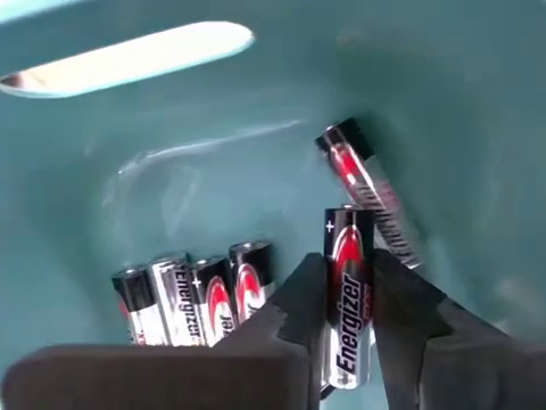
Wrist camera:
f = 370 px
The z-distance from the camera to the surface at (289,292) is 7.8 centimetres.
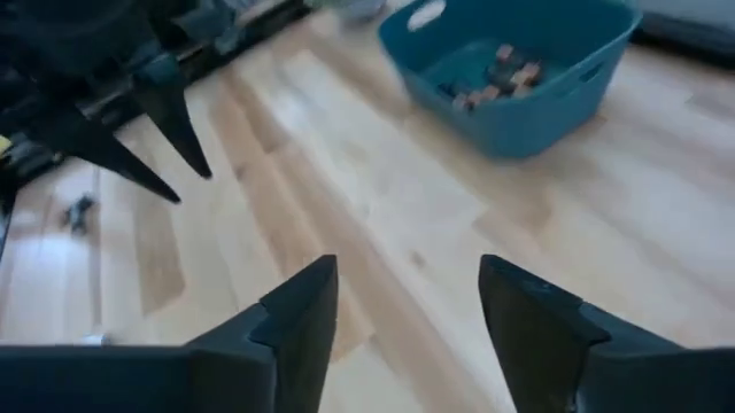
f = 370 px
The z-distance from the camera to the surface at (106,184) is 51.8 centimetres.
